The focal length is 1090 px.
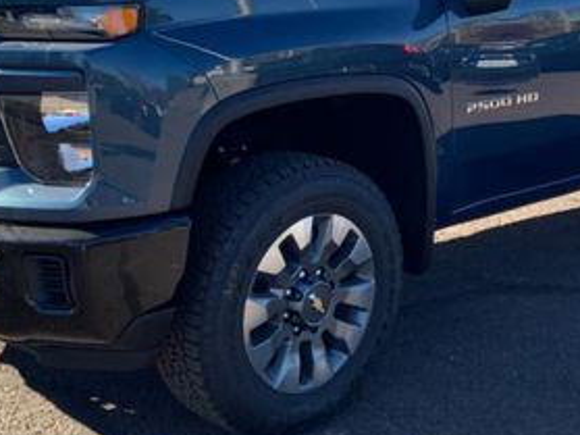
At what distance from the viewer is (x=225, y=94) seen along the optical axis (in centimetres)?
311

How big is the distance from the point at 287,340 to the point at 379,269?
0.41 meters

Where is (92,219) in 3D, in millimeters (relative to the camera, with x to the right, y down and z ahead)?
(-525, 3, 2956)

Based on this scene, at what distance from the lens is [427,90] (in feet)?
12.1

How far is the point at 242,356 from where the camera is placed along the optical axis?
3341 mm

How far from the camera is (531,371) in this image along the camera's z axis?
13.4 ft

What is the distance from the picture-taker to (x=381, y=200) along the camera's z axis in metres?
3.62

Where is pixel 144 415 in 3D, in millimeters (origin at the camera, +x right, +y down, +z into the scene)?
(-493, 670, 3821)

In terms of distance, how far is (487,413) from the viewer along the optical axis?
3.75 m

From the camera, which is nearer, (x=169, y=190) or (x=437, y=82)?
(x=169, y=190)

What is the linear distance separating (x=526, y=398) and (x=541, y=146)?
1.02 meters

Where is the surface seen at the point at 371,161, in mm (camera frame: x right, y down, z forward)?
(292, -202, 3895)

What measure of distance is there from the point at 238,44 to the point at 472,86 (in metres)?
1.09

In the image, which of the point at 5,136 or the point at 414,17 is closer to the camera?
the point at 5,136

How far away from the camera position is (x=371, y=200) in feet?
11.7

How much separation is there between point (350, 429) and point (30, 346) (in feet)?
3.63

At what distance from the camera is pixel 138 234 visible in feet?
9.87

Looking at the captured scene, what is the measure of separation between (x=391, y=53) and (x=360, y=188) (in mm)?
457

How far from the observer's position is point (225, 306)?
3252 millimetres

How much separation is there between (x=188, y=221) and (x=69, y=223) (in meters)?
0.33

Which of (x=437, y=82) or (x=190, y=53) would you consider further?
(x=437, y=82)
